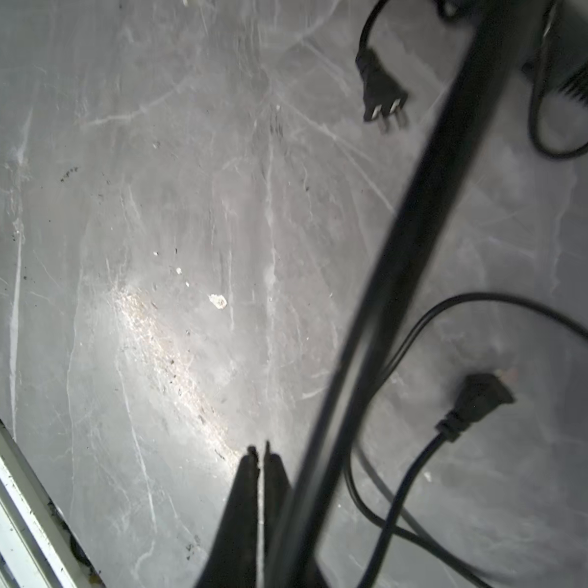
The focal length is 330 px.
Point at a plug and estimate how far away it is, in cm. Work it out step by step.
Position in the image: (482, 395)
Edge pixels: (437, 424), (501, 381)
Span in pixels = √((501 − 437)² + (424 − 381)²) = 77 px
True span ≈ 4.7 cm
Depth = focal length × true span / span in pixels = 330 × 4.7 / 77 = 20.1 cm
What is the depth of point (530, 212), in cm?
21.1
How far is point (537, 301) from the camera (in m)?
0.209
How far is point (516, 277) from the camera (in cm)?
21.1
